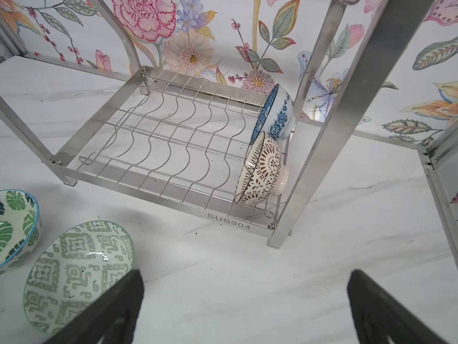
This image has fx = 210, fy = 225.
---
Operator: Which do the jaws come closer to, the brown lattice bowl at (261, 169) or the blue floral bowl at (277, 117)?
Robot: It's the brown lattice bowl that's closer.
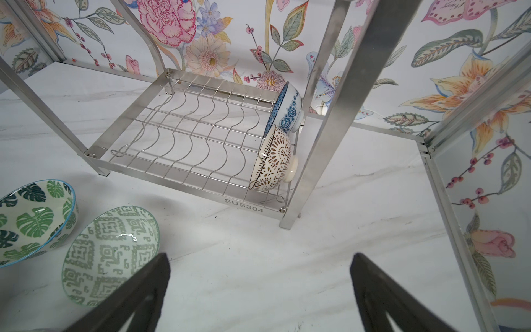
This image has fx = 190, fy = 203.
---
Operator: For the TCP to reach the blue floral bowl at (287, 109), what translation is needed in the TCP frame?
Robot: 6 cm to the right, 1 cm up and 28 cm forward to reach the blue floral bowl at (287, 109).
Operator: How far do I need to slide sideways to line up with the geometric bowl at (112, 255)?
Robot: 23 cm to the left, more or less.
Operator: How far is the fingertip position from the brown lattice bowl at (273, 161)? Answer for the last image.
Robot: Distance is 18 cm.
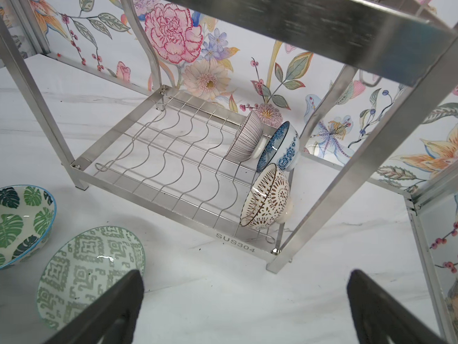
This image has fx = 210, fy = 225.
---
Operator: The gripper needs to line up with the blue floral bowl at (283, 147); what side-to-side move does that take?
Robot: Best guess: 8 cm to the right.
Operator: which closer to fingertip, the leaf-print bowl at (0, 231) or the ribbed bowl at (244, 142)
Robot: Go with the ribbed bowl.
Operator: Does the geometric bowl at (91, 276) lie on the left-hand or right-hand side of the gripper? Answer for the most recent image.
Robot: I'm going with left.
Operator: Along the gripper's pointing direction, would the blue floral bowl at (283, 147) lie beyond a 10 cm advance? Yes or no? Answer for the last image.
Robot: Yes.
